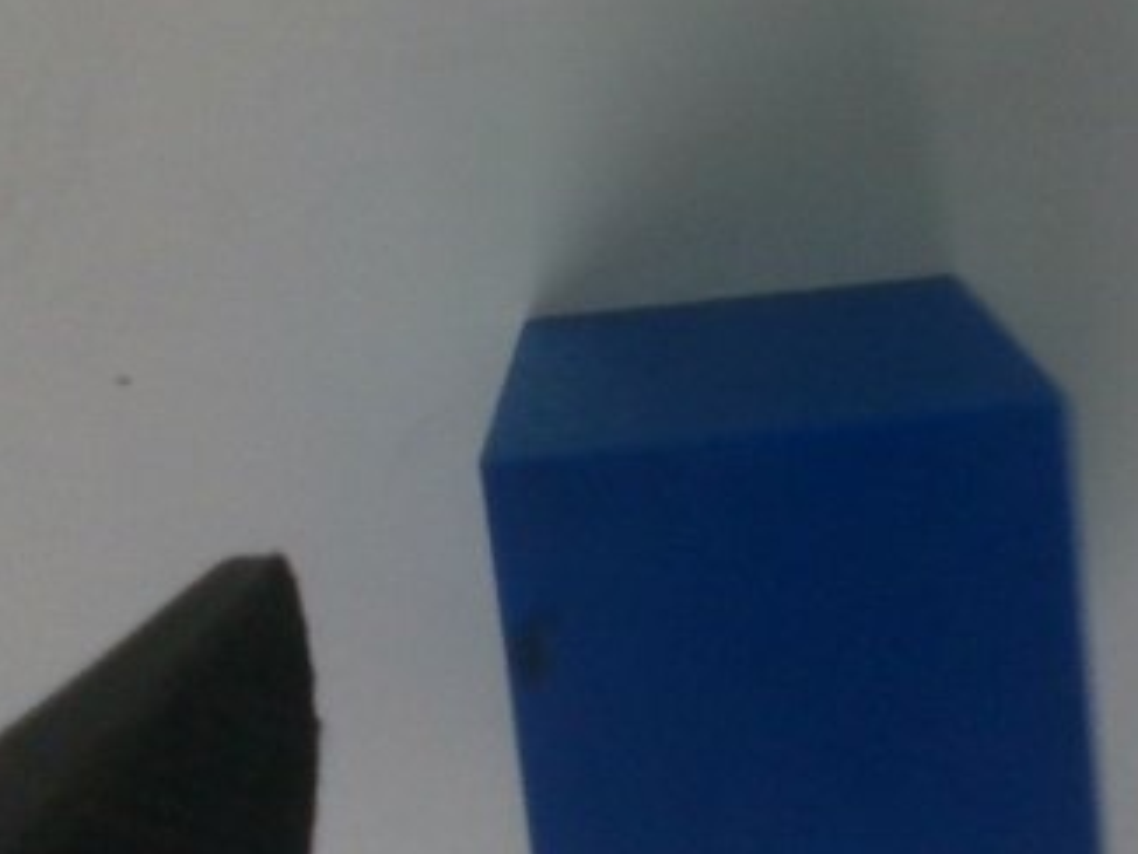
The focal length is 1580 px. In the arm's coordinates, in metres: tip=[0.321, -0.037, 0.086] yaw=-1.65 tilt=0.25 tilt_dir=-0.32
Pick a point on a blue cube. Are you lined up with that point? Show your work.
Blue cube: pixel (789, 575)
Going straight down, the gripper lands at: (806, 596)
Gap right in the image ≈ -0.001 m
Gap up in the image ≈ 0.002 m
Image right, in the arm's axes = (cos(yaw), sin(yaw)) = (cos(-1.65), sin(-1.65)) = (-0.079, -0.997)
Image up, in the arm's axes = (-sin(yaw), cos(yaw)) = (0.997, -0.079)
Move = gap right * image right + gap up * image up = -0.001 * (-0.079, -0.997) + 0.002 * (0.997, -0.079) = (0.002, 0.001) m
Goal = tip + move = (0.321, -0.037) + (0.002, 0.001) = (0.323, -0.036) m
Distance to move = sqrt(0.002^2 + 0.001^2) = 0.002 m
Lined up (within 0.02 m)? 0.002 < 0.02, so yes
